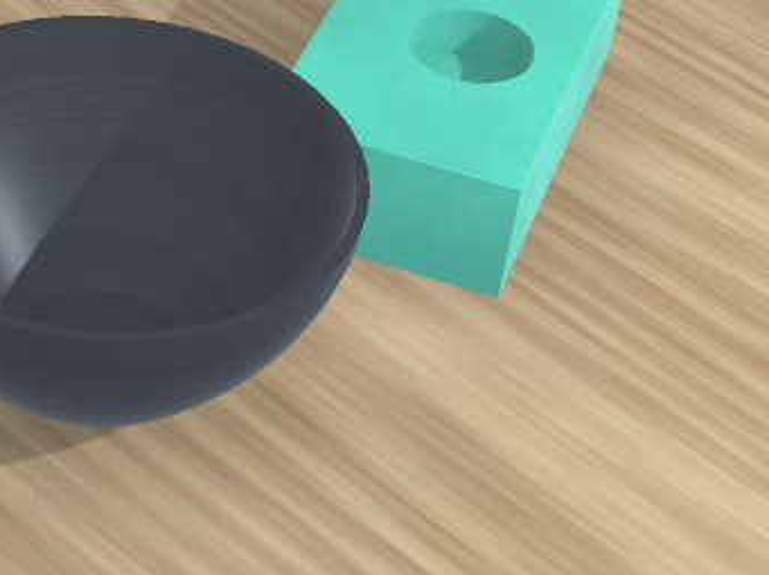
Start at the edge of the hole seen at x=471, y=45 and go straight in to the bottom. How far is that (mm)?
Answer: 16
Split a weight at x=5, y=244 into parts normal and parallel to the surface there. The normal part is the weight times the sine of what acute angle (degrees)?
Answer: 42
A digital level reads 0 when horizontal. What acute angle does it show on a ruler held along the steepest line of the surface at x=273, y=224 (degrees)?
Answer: 58
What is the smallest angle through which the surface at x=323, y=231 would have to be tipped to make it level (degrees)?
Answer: 67
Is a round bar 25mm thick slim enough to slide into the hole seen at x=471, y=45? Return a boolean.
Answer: True
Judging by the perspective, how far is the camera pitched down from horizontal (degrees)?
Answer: 40
